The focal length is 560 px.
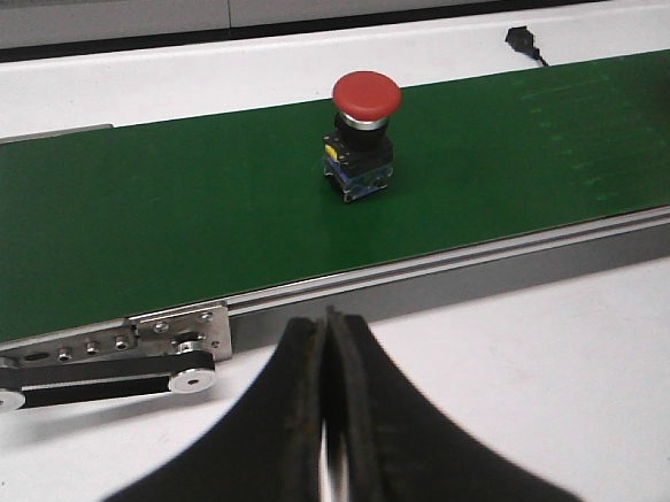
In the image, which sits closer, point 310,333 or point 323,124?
point 310,333

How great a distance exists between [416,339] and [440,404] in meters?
0.046

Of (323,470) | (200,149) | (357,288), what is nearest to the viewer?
(323,470)

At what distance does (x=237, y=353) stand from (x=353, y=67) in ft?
1.046

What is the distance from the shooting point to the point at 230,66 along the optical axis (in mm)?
543

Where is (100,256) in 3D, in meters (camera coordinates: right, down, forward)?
(-0.135, 0.003, 0.326)

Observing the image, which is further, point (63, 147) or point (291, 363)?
point (63, 147)

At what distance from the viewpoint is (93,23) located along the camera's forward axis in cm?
51.7

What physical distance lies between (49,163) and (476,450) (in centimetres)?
36.6

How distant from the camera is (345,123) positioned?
31.4 centimetres

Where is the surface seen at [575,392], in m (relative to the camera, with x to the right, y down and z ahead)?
(0.158, 0.093, 0.384)

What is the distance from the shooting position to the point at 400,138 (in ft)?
1.312

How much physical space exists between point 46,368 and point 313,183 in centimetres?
18.6

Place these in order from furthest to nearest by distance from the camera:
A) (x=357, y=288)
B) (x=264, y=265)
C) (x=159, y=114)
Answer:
(x=159, y=114) > (x=357, y=288) > (x=264, y=265)

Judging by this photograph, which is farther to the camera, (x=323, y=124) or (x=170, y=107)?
(x=170, y=107)

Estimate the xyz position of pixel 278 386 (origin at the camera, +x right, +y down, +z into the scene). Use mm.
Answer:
(-8, 20, 84)

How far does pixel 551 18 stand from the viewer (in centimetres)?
61.8

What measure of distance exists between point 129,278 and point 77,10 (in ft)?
1.043

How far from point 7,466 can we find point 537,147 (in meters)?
0.390

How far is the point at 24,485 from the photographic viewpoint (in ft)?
1.047

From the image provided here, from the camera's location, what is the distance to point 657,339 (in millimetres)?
410

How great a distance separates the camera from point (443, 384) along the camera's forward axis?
1.246 ft

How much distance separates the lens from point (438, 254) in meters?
0.346
